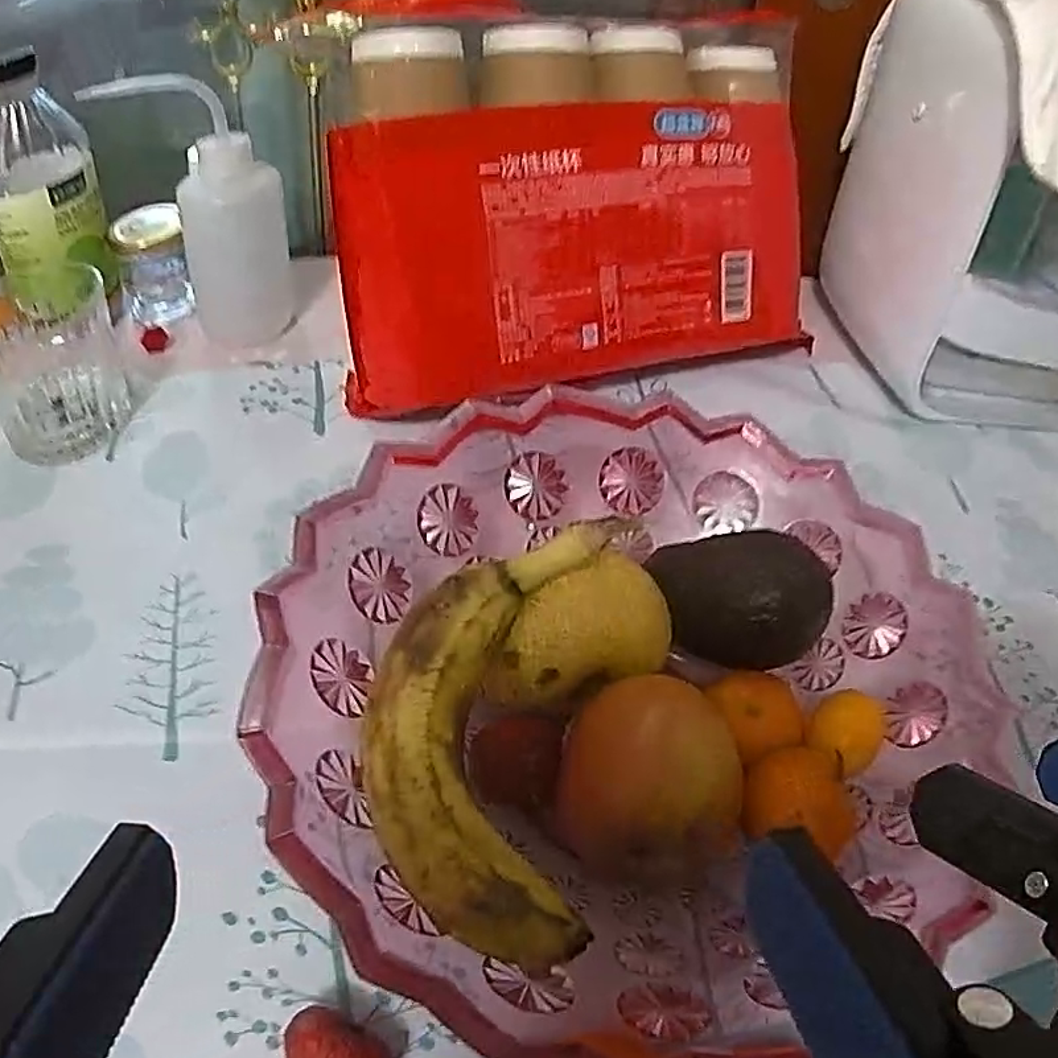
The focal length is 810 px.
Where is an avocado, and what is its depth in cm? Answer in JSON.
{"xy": [748, 597], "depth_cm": 29.0}
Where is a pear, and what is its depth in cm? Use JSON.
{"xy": [589, 624], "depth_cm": 27.4}
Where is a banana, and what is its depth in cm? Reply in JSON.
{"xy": [444, 756], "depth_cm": 24.2}
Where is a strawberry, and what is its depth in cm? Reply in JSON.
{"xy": [334, 1049], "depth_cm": 22.1}
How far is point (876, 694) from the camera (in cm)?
29.5
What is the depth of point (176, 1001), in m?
0.25
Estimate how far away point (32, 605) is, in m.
0.35
